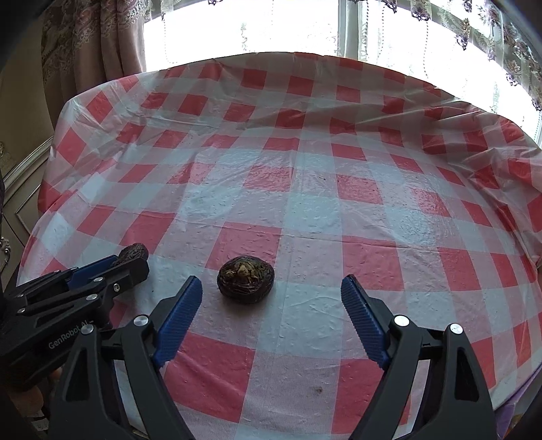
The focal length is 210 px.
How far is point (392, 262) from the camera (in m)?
0.164
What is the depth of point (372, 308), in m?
0.080
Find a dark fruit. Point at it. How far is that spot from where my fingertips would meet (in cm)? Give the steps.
Where the fingertips would meet: at (274, 282), depth ≈ 12.9 cm
Dark fruit: at (245, 278), depth ≈ 13.6 cm
Forward = object depth − fingertip depth = 13.6 − 12.9 = 0.7 cm
Right of the fingertips ≈ -1.9 cm
Down from the fingertips ≈ 0.0 cm
Distance = √(forward² + right² + down²) = √(0.7² + (-1.9)² + 0.0²) = 2.0 cm
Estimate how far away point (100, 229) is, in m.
0.199
